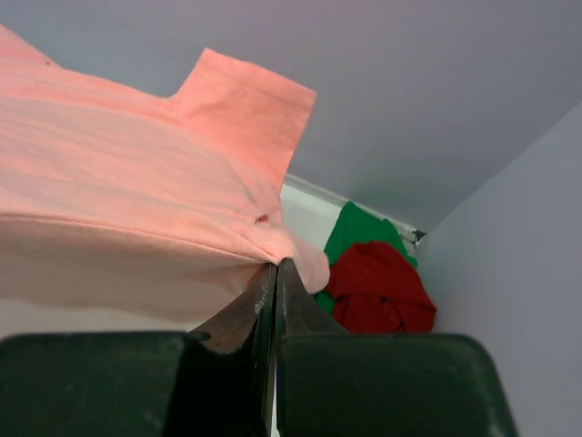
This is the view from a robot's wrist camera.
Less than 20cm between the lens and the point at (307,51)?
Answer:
no
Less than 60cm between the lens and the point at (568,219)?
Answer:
yes
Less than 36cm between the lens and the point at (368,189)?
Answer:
no
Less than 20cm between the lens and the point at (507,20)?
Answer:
no
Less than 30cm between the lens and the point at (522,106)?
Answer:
no
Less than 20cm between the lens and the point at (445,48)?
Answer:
no
